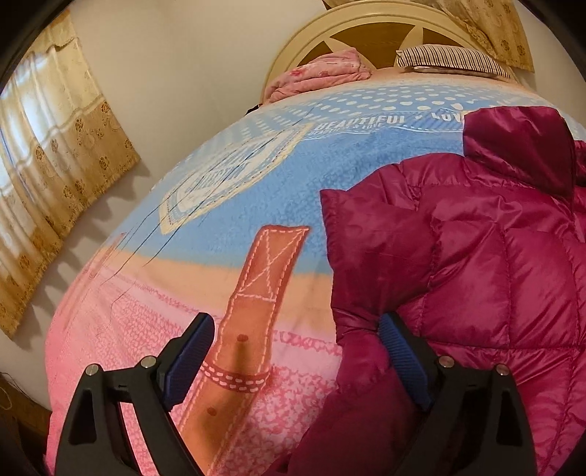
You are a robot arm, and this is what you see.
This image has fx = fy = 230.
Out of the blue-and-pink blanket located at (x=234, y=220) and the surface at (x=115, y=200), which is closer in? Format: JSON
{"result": "blue-and-pink blanket located at (x=234, y=220)"}

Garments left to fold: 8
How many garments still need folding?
There are 8 garments left to fold.

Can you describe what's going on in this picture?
A bedroom is seen from above a bed with a colourful blue, peach and pink bedspread. A puffy garment lies across it on the right, with black gripper fingers in front of it. Patterned curtains hang at the left, and the bed has a rounded headboard at the far end.

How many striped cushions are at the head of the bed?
Just one

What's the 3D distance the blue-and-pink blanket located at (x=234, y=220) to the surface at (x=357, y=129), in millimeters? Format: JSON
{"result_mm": 226}

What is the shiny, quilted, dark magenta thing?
A puffy jacket or vest

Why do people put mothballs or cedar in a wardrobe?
They help keep moths from damaging the clothes.

